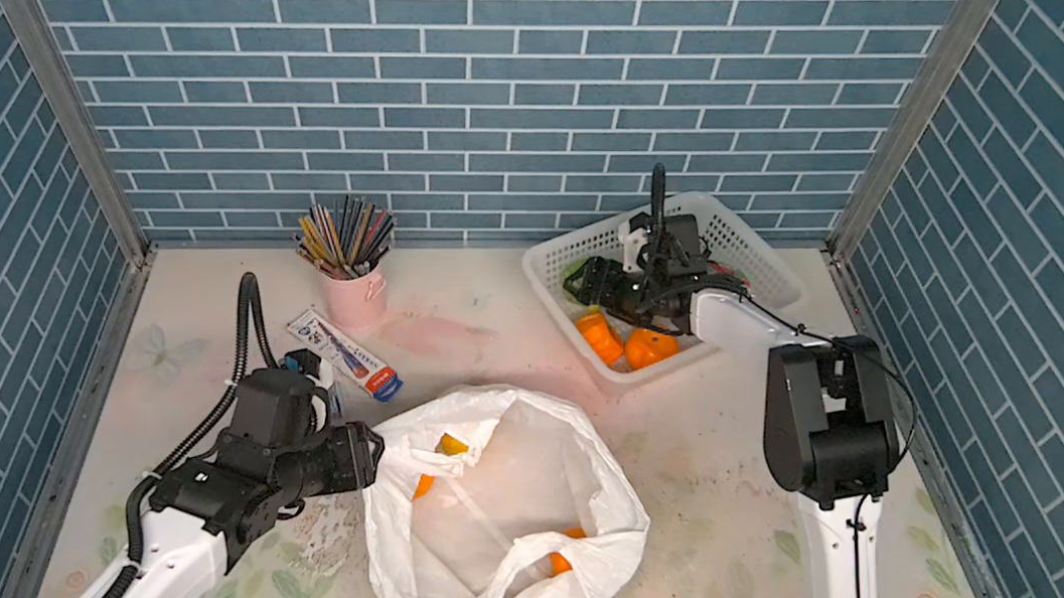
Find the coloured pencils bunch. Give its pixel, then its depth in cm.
(349, 237), 107.2 cm
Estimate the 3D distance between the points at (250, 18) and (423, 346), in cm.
50.8
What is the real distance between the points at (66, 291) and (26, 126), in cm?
23.3
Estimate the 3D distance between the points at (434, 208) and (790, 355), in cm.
69.3
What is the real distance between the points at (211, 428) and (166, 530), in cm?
10.7
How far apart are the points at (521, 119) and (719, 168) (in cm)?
32.4
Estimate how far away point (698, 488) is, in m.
0.959
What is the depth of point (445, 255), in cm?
123.0
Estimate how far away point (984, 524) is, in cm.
95.4
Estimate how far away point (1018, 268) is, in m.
0.881
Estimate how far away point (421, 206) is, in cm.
122.2
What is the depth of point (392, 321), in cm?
114.5
